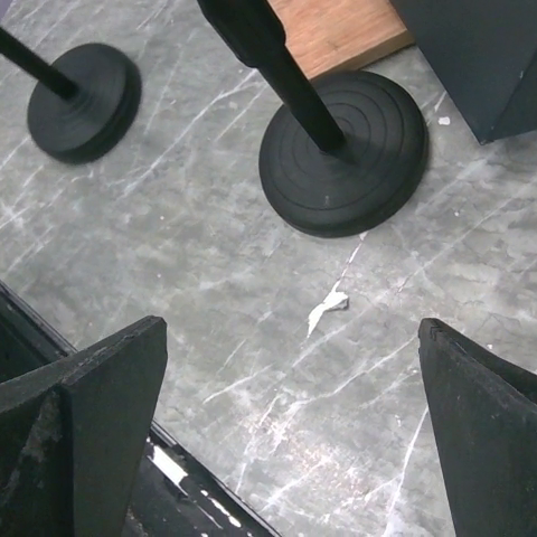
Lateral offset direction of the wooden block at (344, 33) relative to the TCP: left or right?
right
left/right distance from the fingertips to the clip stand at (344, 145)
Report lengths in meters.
0.026 metres to the right
